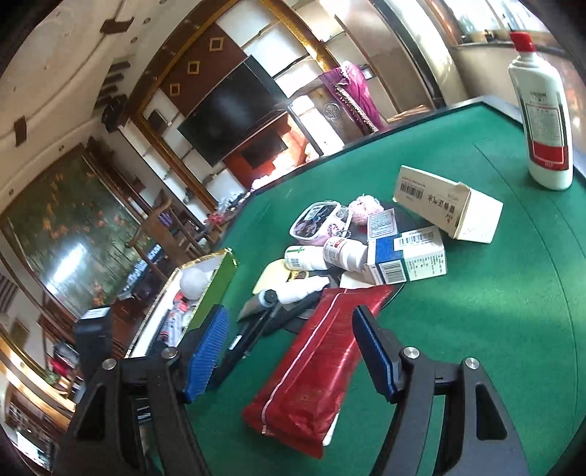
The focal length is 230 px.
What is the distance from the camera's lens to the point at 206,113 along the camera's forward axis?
199.2 centimetres

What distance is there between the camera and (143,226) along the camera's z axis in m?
1.072

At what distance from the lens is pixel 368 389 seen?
0.501ft

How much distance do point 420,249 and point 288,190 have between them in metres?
0.499

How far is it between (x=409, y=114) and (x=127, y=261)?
368.8 cm

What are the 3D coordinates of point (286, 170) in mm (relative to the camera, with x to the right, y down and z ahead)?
(-43, -870, 2424)

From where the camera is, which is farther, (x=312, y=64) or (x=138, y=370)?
(x=312, y=64)

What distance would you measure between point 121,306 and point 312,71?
11.298 ft

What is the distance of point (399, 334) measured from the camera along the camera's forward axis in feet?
0.567

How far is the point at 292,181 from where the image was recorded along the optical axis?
66.8 centimetres

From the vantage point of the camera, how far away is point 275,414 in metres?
0.133

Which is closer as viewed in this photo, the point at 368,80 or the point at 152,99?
the point at 368,80

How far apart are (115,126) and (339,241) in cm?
363.3

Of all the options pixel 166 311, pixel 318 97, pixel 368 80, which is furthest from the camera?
pixel 368 80

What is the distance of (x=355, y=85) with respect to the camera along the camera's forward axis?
88.2cm

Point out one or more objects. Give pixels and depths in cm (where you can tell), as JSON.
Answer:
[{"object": "red foil packet", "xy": [311, 366], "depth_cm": 15.8}, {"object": "red cap", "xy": [522, 42]}]

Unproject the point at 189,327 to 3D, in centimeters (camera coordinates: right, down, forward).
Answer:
(-16.7, 13.1, 33.3)

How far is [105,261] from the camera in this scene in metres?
2.337
